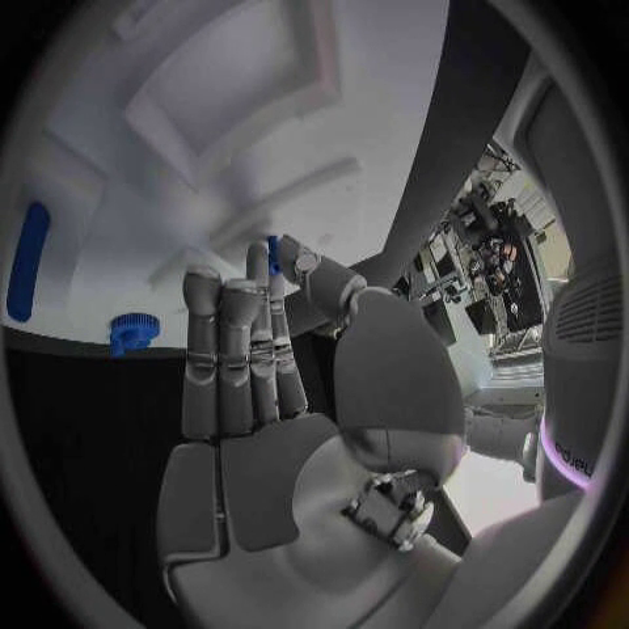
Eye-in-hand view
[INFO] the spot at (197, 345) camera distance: 7 centimeters
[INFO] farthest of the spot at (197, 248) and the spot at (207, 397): the spot at (197, 248)
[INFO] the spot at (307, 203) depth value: 11 centimeters
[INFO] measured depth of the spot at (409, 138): 8 centimeters
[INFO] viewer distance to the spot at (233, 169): 7 centimeters
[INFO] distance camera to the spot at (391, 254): 28 centimeters
